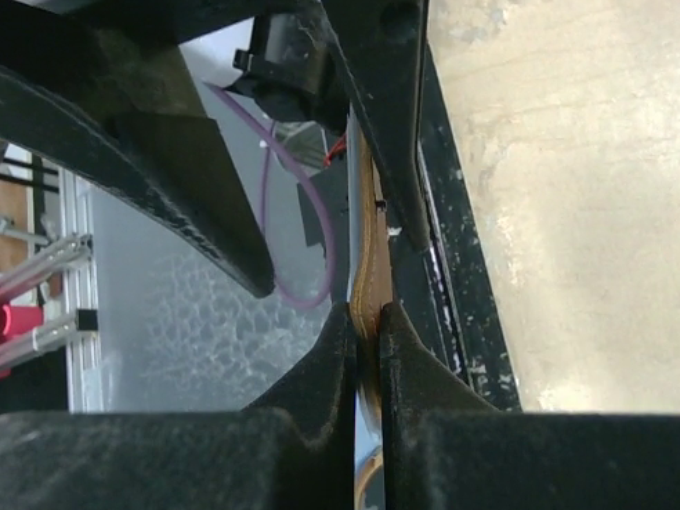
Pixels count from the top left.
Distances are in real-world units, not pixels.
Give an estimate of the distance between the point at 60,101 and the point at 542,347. The distance is about 35.2 cm.
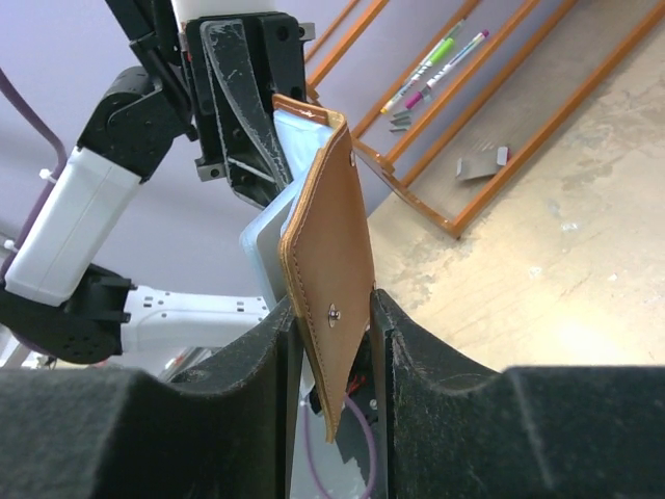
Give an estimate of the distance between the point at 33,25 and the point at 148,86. The distance is about 36.3 cm.
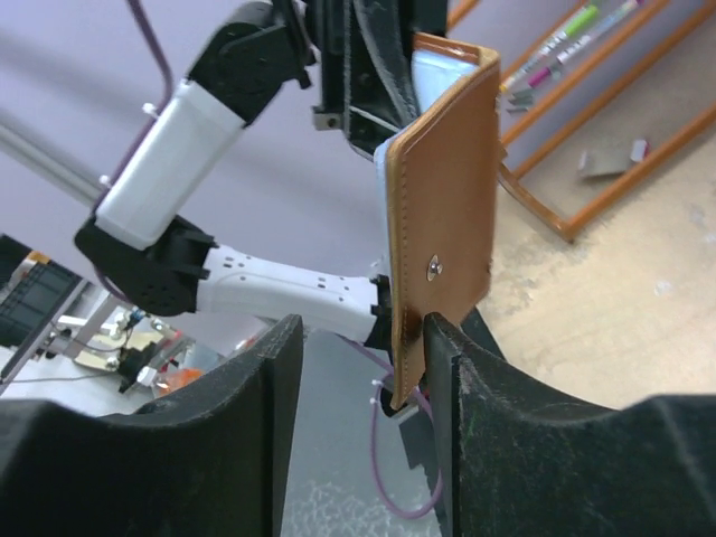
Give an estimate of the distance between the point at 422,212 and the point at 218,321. The distance is about 104.5 cm.
